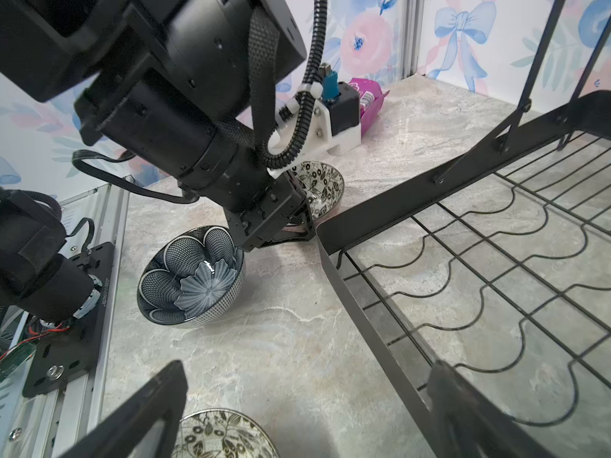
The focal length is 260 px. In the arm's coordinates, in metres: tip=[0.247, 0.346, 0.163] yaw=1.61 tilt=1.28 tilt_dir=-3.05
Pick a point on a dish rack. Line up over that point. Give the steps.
Dish rack: pixel (511, 272)
Where the gripper would land: (343, 450)
Error right in the picture: about 0.178 m
Error up in the picture: about 0.124 m
Picture right, in the arm's axes = (cos(yaw), sin(yaw)) = (cos(1.61), sin(1.61)) = (-0.039, 0.999)
Picture up, in the arm's axes = (-sin(yaw), cos(yaw)) = (-0.999, -0.039)
Move = error right * picture right + error up * picture up = 0.178 * (-0.039, 0.999) + 0.124 * (-0.999, -0.039) = (-0.131, 0.173) m
Target = tip + move = (0.247, 0.346) + (-0.131, 0.173) = (0.116, 0.519) m
Length of the move = sqrt((-0.131)^2 + 0.173^2) = 0.217 m
Lined up already (within 0.02 m)? 0.217 >= 0.02, so no
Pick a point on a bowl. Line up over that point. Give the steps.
Bowl: pixel (190, 285)
Where the gripper would land: (343, 450)
Error right in the picture: about -0.172 m
Error up in the picture: about 0.149 m
Picture right, in the arm's axes = (cos(yaw), sin(yaw)) = (cos(1.61), sin(1.61)) = (-0.039, 0.999)
Picture up, in the arm's axes = (-sin(yaw), cos(yaw)) = (-0.999, -0.039)
Move = error right * picture right + error up * picture up = -0.172 * (-0.039, 0.999) + 0.149 * (-0.999, -0.039) = (-0.142, -0.178) m
Target = tip + move = (0.247, 0.346) + (-0.142, -0.178) = (0.105, 0.168) m
Length of the move = sqrt((-0.142)^2 + (-0.178)^2) = 0.228 m
Lined up already (within 0.02 m)? 0.228 >= 0.02, so no
